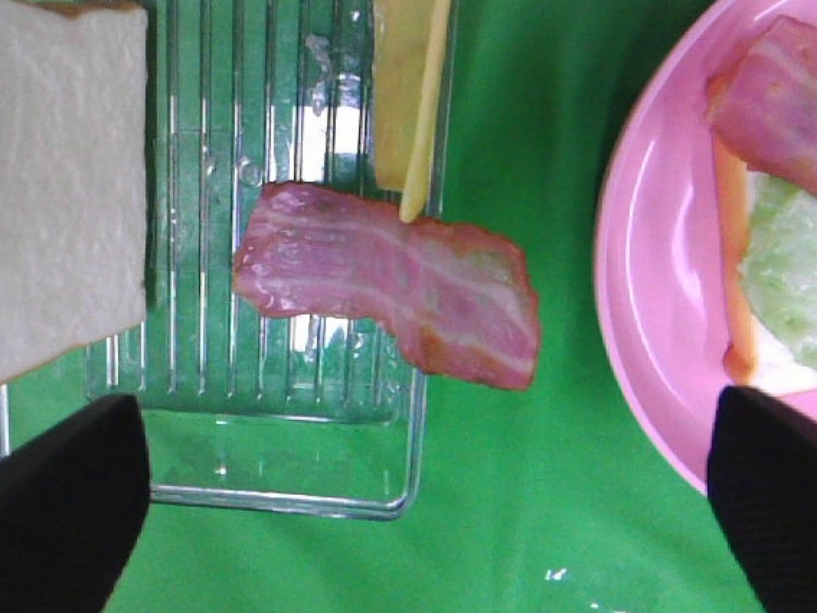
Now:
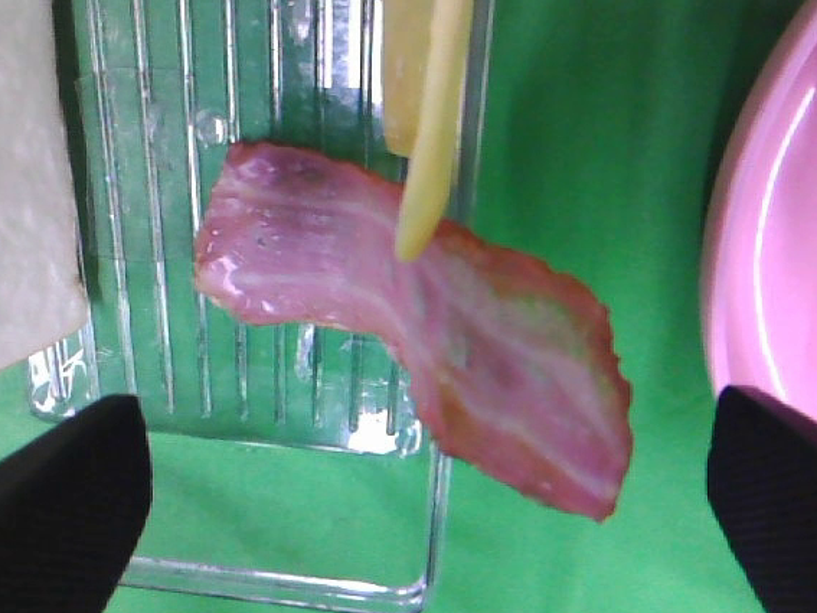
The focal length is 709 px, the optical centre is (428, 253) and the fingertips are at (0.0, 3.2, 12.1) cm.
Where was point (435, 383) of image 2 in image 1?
[416, 328]
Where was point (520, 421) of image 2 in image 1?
[473, 335]
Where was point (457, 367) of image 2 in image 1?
[431, 311]
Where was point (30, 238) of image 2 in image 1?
[118, 248]
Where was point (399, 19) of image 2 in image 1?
[387, 98]
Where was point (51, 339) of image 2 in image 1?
[123, 326]
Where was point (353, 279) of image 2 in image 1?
[352, 278]
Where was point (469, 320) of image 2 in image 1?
[439, 276]
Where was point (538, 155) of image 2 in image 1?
[482, 189]
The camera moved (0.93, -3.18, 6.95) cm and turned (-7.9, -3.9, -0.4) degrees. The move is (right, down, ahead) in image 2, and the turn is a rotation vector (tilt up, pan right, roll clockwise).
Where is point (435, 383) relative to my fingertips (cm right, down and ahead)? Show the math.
In image 1: (416, 328)
Lens distortion: small
Corrected for the turn = (416, 328) rotated by (7.9, 3.9, 0.4) degrees = (464, 230)
Shift in y = 230 − 383 = -153 px
Pixels from centre = 230 − 253 = -23 px
Depth = (focal length × move down − pixels from centre × move ahead) ÷ shift = (709 × (-3.18) − (-23) × 6.95) ÷ (-153) = (-2254.62 − (-159.85)) ÷ (-153) = -2094.77 ÷ (-153) = 13.7 cm
Right of the camera = (x − centre x) × depth ÷ focal length = (435 − 428) × 13.7 ÷ 709 = 0.1 cm
Down from the camera = (y − centre y) × depth ÷ focal length = (383 − 253) × 13.7 ÷ 709 = 2.5 cm
From the fingertips = (right, down, depth) − fingertips = (0.1, 2.5, 13.7) − (0.0, 3.2, 12.1) = (0.1, -0.7, 1.6) cm
Would closing now pinch that exact spot? no
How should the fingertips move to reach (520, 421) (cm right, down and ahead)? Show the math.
In image 1: (473, 335)
Lens distortion: small
Corrected for the turn = (473, 335) rotated by (7.9, 3.9, 0.4) degrees = (521, 238)
Shift in y = 238 − 421 = -183 px
Pixels from centre = 238 − 253 = -15 px
Depth = (focal length × move down − pixels from centre × move ahead) ÷ shift = (709 × (-3.18) − (-15) × 6.95) ÷ (-183) = (-2254.62 − (-104.25)) ÷ (-183) = -2150.37 ÷ (-183) = 11.8 cm
Right of the camera = (x − centre x) × depth ÷ focal length = (520 − 428) × 11.8 ÷ 709 = 1.5 cm
Down from the camera = (y − centre y) × depth ÷ focal length = (421 − 253) × 11.8 ÷ 709 = 2.8 cm
From the fingertips = (right, down, depth) − fingertips = (1.5, 2.8, 11.8) − (0.0, 3.2, 12.1) = (1.5, -0.4, -0.3) cm
Would closing now pinch that exact spot? yes
